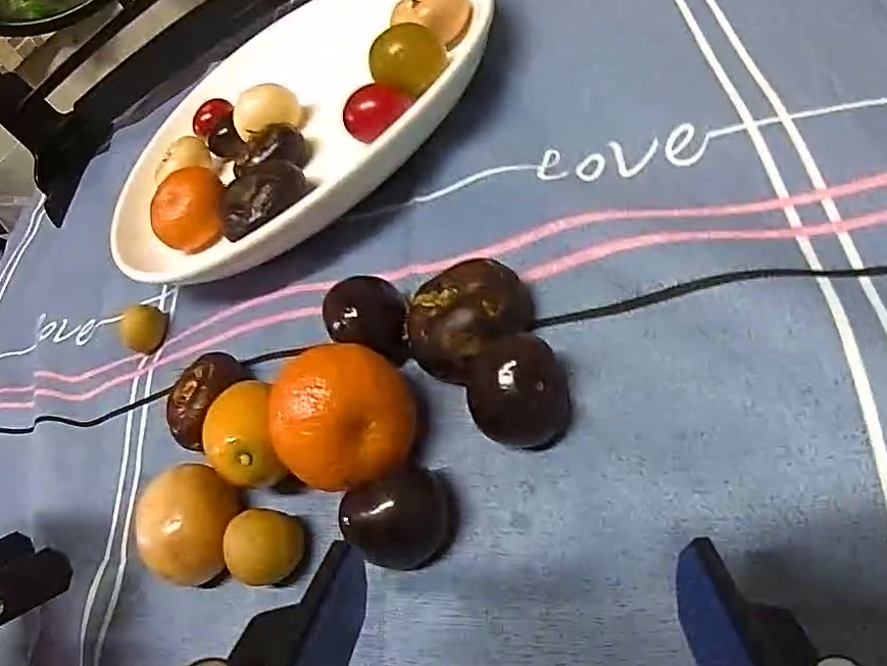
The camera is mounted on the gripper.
Which way should the wrist shift in the image, left or right, to go from hovering above the dark fruit located at (473,303) to hovering above the tan oval fruit located at (184,511)? Format: JSON
=> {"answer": "left"}
If you extend the line from the dark fruit located at (473,303) through the tan oval fruit located at (184,511) beyond the tan oval fruit located at (184,511), does it keep heading right or left horizontally? Format: JSON
=> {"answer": "left"}
